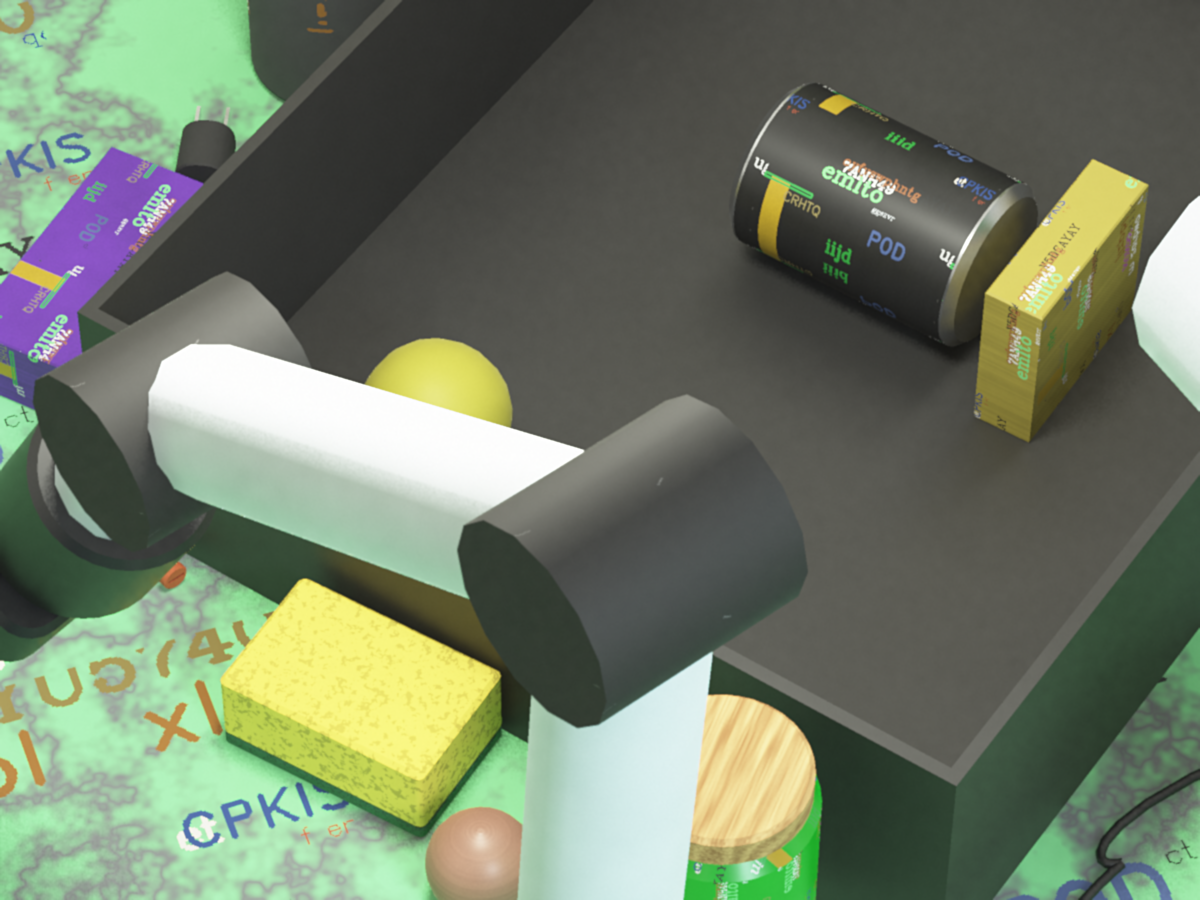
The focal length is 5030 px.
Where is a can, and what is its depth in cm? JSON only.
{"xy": [879, 211], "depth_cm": 205.2}
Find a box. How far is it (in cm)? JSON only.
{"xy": [1060, 300], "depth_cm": 201.0}
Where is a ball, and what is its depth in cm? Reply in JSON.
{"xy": [475, 856], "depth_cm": 188.4}
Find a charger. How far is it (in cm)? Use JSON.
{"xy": [205, 147], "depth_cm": 213.4}
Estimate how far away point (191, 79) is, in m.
2.19
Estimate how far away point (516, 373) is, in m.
2.08
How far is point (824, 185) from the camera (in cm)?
206.2
